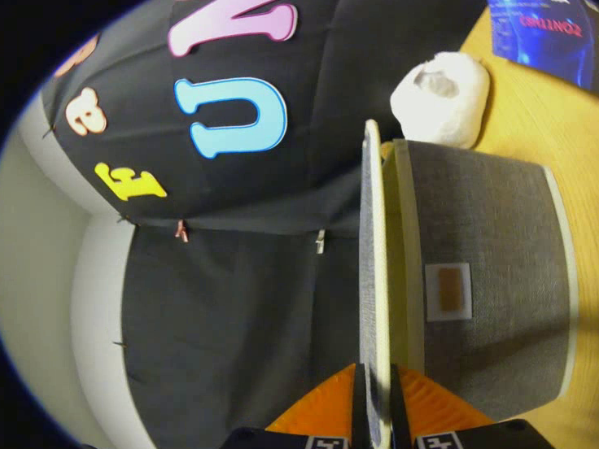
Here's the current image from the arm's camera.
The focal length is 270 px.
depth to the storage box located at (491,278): 5.7 inches.
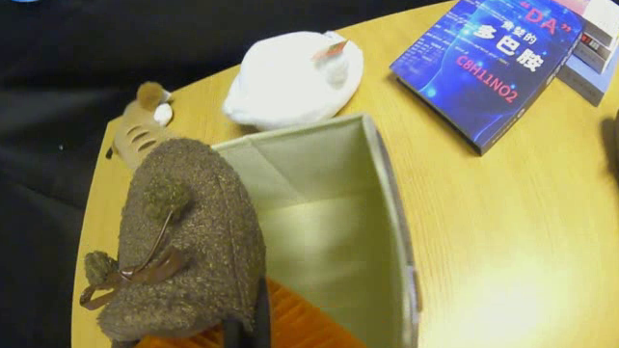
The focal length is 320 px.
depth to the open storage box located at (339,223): 13.7 inches.
